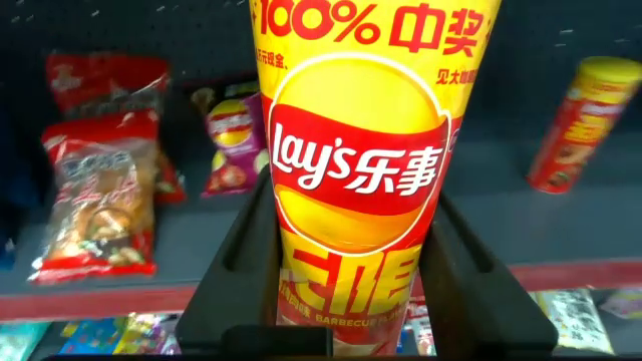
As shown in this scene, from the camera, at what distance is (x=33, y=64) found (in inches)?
21.99

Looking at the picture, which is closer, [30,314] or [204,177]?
[30,314]

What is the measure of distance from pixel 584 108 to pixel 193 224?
0.616 metres

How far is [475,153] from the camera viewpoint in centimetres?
63.1

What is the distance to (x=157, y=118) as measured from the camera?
54.8 cm

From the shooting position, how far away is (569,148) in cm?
49.9

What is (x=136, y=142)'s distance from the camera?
52.6 cm

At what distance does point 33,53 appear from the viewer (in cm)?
54.9

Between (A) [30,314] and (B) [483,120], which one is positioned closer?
(A) [30,314]

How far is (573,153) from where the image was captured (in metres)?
0.499

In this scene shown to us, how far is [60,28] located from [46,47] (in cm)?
4.6

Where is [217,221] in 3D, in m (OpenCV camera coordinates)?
(-0.172, 0.061, 0.540)

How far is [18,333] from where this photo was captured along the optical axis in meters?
0.782

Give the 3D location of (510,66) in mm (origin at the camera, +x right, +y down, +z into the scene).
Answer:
(331, -206, 575)

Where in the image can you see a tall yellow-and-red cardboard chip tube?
(351, 130)

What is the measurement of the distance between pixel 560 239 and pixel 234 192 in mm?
517

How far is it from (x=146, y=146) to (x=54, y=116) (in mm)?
239
